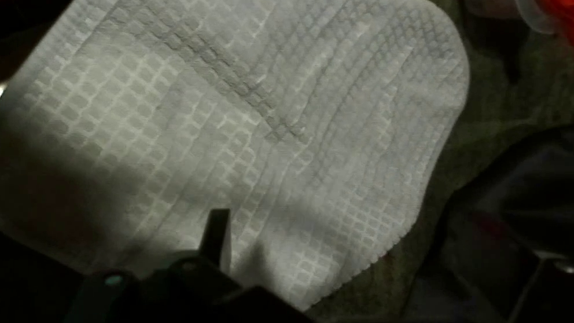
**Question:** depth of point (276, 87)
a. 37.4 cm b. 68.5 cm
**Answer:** a.

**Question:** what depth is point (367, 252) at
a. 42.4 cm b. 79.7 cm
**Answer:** a.

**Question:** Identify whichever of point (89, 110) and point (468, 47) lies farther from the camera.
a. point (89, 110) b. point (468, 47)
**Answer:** b.

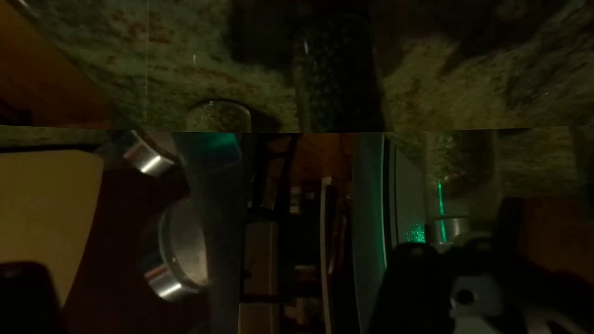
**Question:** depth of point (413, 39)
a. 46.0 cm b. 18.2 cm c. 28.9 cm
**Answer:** b.

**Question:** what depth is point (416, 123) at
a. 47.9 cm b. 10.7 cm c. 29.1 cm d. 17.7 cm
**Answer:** c.

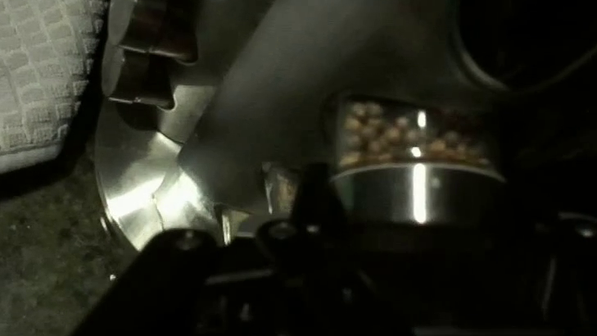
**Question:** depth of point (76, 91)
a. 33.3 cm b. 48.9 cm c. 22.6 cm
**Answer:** a.

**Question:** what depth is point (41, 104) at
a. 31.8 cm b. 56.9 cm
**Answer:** a.

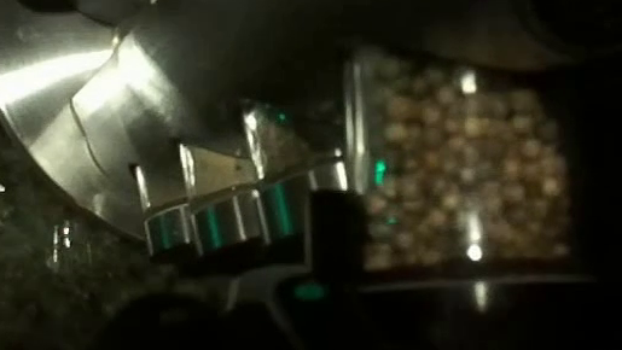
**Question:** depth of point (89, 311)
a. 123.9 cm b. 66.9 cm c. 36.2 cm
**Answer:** c.

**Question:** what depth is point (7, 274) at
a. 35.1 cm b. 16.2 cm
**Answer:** a.

